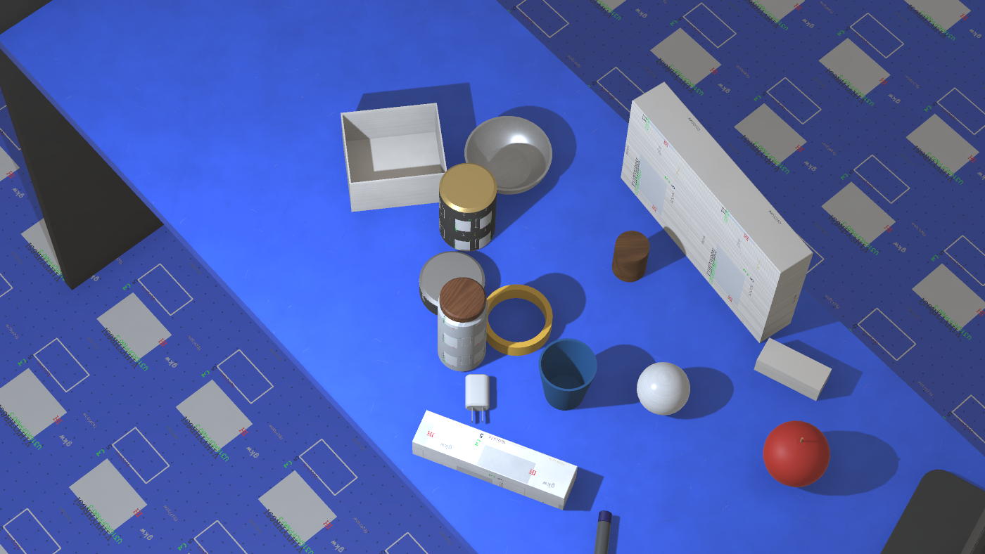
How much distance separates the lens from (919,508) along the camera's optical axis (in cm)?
261.9

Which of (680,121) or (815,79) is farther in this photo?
(815,79)

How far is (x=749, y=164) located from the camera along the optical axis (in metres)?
3.725

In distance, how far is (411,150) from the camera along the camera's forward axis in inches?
112.38

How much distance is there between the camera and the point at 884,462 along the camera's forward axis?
8.720 ft

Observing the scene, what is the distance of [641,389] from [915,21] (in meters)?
1.493

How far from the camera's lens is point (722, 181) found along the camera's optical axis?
8.607 ft

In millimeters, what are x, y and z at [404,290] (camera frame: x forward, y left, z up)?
(2758, 115, -17)

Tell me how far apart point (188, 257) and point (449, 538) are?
67.7cm

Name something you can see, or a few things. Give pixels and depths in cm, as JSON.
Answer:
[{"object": "bin", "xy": [393, 156], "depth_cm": 285.0}, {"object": "bowl", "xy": [511, 152], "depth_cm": 285.5}]

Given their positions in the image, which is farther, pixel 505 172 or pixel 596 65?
pixel 596 65

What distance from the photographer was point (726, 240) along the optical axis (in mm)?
2651

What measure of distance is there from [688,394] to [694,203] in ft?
0.793

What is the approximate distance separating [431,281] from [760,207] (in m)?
0.434

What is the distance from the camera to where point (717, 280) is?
274.2 centimetres

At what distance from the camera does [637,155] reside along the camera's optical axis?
2.755m

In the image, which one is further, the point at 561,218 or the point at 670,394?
the point at 561,218

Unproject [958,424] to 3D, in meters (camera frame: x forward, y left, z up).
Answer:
(3.498, -0.768, -0.244)
